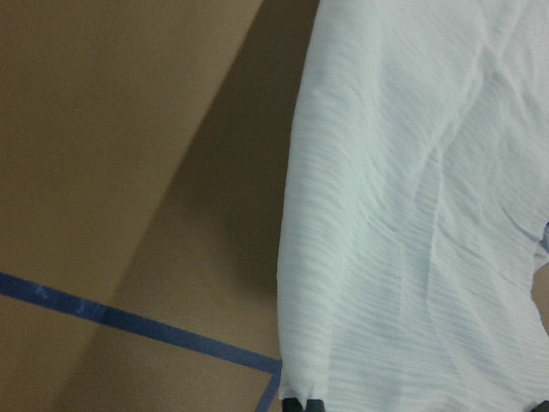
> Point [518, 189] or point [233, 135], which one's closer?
point [233, 135]
